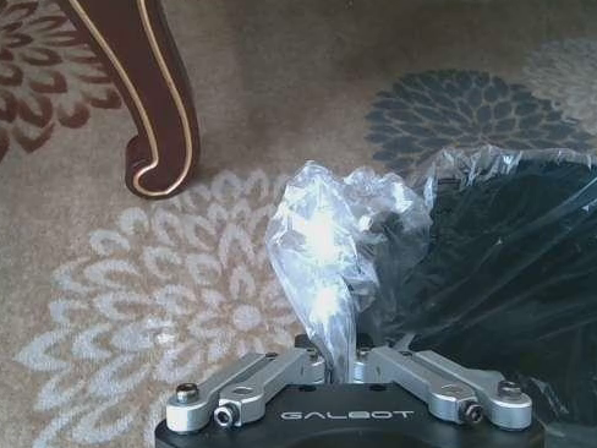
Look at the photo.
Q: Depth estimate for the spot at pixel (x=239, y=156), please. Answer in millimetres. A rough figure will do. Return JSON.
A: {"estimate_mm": 690}
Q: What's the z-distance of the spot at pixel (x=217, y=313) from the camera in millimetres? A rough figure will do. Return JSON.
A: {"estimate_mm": 535}
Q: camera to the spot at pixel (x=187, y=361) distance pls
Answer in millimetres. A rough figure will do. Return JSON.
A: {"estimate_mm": 499}
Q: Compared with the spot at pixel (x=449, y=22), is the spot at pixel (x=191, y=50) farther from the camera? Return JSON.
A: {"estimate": false}
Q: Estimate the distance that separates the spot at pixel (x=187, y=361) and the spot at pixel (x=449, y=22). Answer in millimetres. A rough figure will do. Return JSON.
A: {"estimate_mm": 844}
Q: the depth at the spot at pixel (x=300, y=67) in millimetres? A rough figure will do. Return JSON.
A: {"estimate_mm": 835}
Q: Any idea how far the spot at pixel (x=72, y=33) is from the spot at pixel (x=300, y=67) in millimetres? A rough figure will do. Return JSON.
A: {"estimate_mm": 401}
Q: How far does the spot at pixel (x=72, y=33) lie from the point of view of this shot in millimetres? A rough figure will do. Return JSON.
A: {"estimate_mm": 846}
